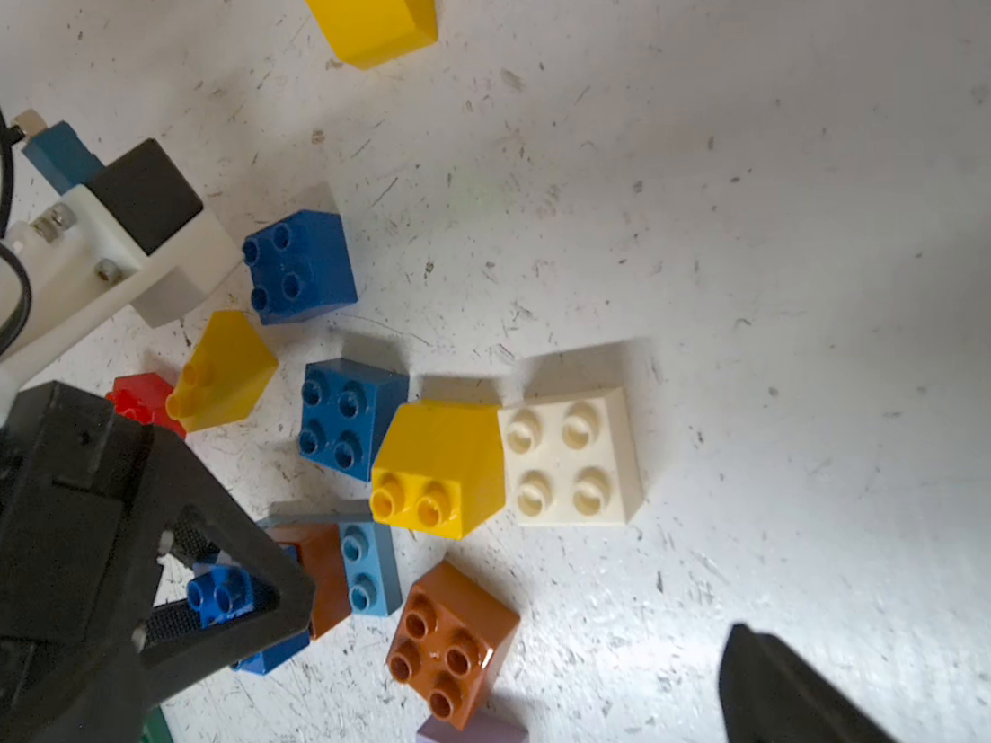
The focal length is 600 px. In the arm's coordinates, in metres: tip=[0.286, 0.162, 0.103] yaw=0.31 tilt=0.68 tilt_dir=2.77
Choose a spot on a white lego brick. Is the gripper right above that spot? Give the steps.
White lego brick: at (570, 465)
Spot straight below the gripper: (580, 527)
Error right in the picture ≈ -0.002 m
Error up in the picture ≈ 0.015 m
Picture right, in the arm's axes = (cos(yaw), sin(yaw)) = (cos(0.31), sin(0.31)) = (0.952, 0.305)
Picture up, in the arm's axes = (-sin(yaw), cos(yaw)) = (-0.305, 0.952)
Move = error right × picture right + error up × picture up = -0.002 × (0.952, 0.305) + 0.015 × (-0.305, 0.952) = (-0.006, 0.014) m
New position = tip + move = (0.286, 0.162) + (-0.006, 0.014) = (0.280, 0.176) m
Distance to move = √((-0.006)² + 0.014²) = 0.015 m
Lined up (within 0.02 m)? 0.015 < 0.02, so yes
